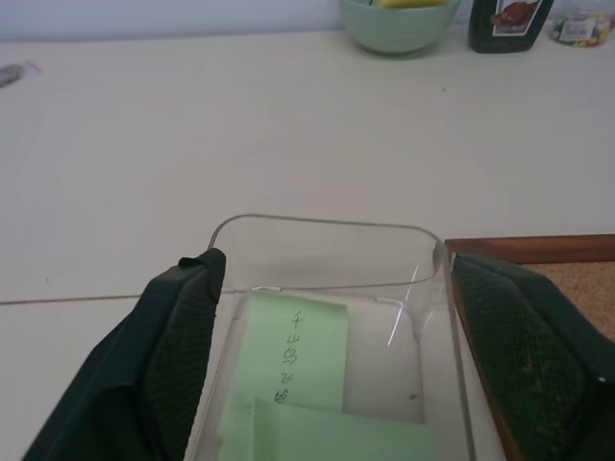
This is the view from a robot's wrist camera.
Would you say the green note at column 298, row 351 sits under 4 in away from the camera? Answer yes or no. no
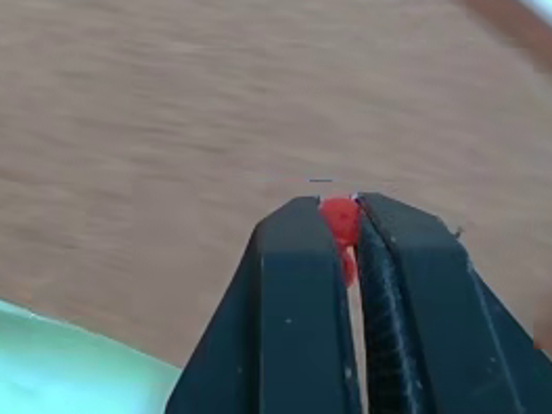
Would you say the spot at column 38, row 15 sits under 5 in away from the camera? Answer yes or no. no
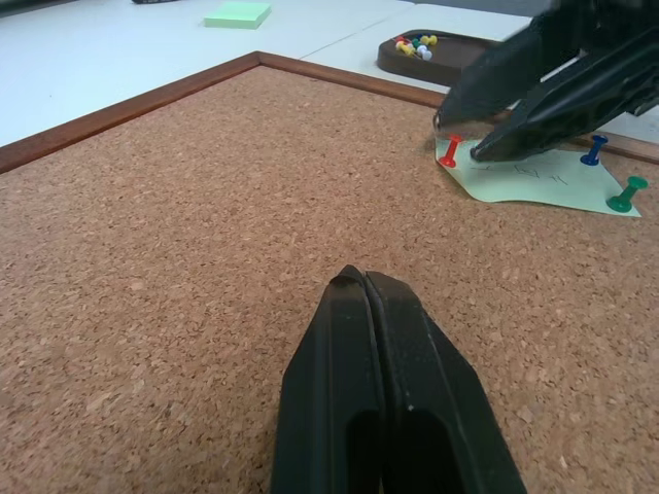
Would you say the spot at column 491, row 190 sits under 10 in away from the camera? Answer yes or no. yes
